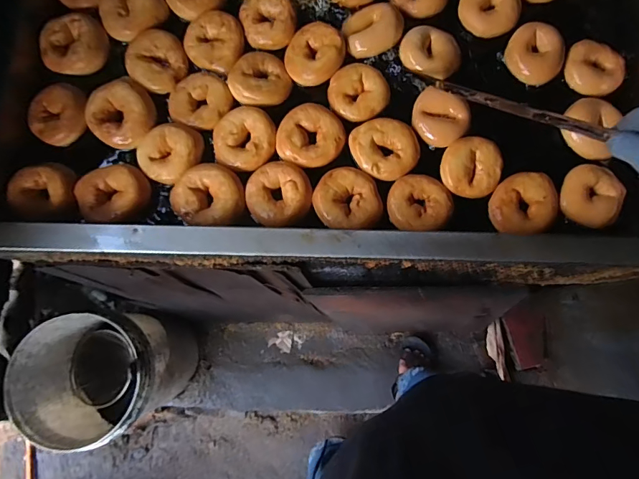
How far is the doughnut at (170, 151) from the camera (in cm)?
67.3
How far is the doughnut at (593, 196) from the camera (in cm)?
65.9
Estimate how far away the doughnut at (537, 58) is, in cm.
71.5
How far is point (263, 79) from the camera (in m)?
0.69
